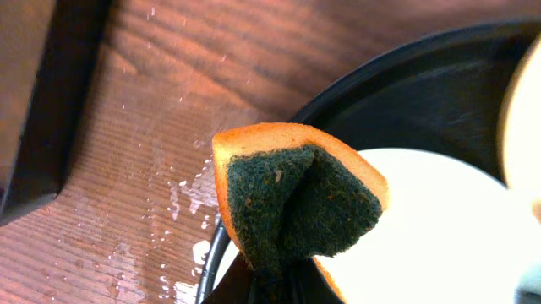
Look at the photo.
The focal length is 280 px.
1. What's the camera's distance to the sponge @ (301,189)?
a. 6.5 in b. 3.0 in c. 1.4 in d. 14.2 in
b. 3.0 in
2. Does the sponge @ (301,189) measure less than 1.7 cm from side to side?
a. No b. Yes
a. No
